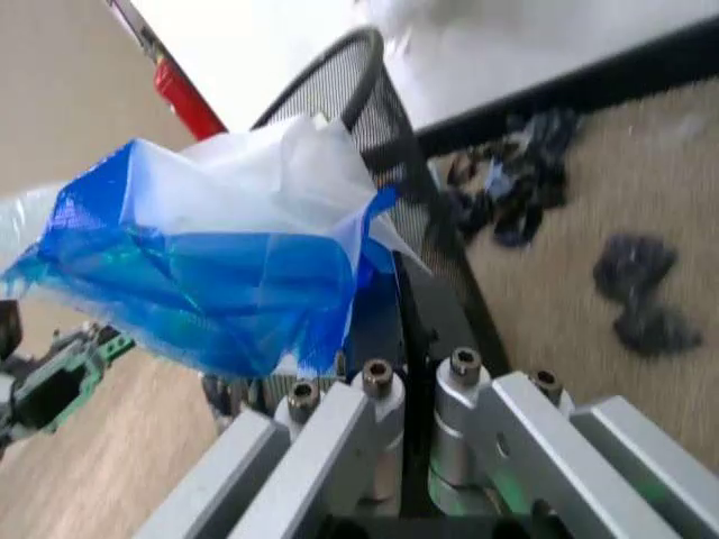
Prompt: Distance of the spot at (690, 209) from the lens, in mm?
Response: Approx. 333 mm.

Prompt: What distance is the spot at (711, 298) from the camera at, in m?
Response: Approx. 0.290 m.

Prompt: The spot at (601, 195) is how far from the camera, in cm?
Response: Approx. 40.1 cm.

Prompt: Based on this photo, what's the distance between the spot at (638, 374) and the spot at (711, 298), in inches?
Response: Approx. 2.8 in.

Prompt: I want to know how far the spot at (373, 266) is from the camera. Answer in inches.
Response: Approx. 5.0 in.

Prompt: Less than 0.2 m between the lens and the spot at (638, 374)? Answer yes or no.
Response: No.

